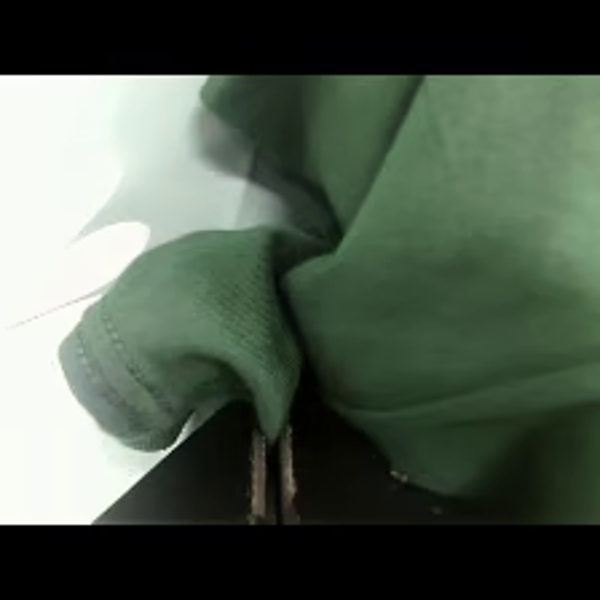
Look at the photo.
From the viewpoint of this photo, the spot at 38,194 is 14 centimeters away.
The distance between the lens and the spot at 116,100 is 14 centimeters.
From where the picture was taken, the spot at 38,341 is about 16 centimeters away.
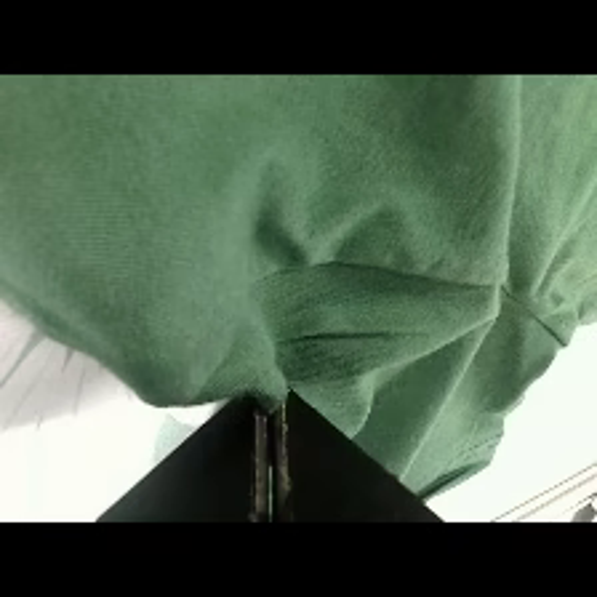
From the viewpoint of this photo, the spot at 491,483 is 35 centimeters away.
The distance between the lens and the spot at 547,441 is 37 centimeters.
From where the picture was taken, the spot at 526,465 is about 37 centimeters away.
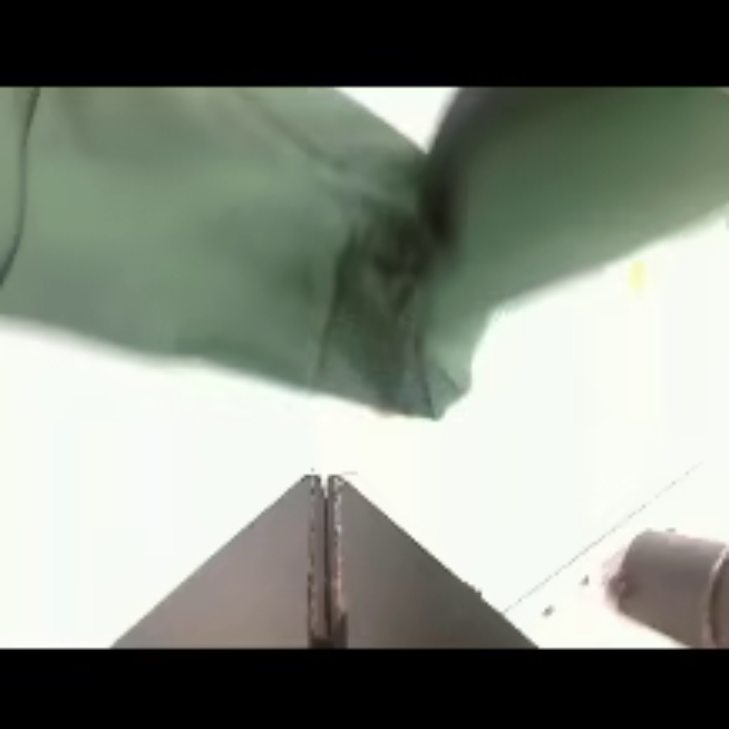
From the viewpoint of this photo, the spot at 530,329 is 59 centimeters away.
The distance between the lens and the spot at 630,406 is 67 centimeters.
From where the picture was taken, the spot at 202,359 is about 39 centimeters away.
